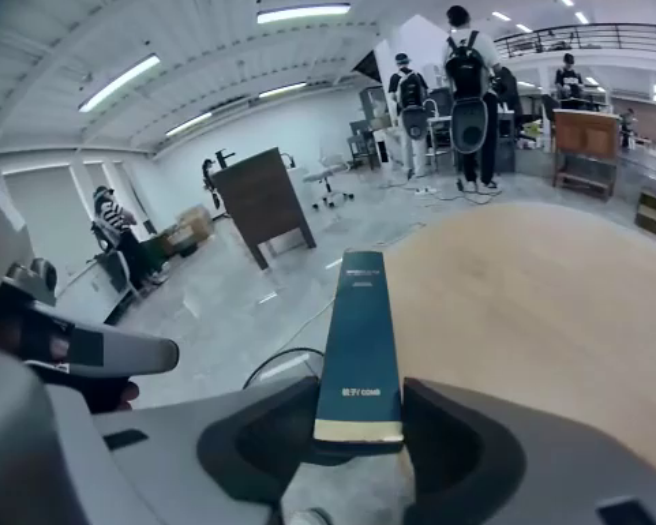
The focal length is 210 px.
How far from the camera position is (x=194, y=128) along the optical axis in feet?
14.649

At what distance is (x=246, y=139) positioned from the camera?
16.133ft

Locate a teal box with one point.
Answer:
(362, 326)

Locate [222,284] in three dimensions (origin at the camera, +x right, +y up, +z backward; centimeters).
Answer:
(-84.8, -16.5, -160.0)

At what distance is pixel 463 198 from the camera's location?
60.92 inches

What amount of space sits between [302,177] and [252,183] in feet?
5.044

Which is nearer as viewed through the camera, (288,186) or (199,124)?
(288,186)

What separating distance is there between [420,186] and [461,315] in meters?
2.422

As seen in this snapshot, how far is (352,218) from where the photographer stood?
185.9cm

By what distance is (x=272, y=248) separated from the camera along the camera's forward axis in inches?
74.08

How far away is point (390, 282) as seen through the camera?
24.4cm

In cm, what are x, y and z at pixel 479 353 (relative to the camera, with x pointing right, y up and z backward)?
(12.0, -7.3, -12.9)

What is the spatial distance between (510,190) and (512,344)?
215.6 centimetres

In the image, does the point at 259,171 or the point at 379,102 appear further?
the point at 379,102

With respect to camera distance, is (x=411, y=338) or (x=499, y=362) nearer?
(x=499, y=362)

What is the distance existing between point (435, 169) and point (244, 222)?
2.851 meters

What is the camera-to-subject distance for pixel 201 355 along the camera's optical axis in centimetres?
94.1

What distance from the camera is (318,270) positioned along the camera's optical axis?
124.7 cm
